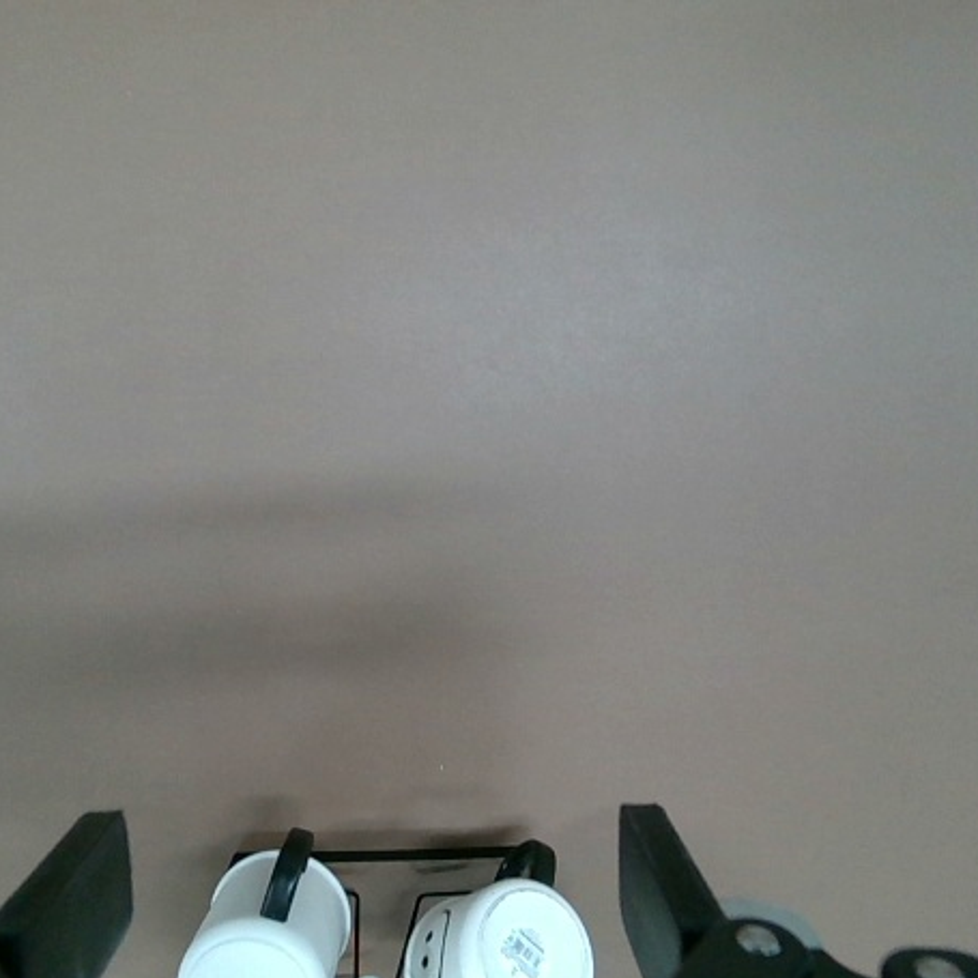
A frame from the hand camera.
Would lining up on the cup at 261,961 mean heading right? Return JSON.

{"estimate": false}

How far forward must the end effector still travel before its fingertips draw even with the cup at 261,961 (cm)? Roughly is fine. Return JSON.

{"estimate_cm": 28}

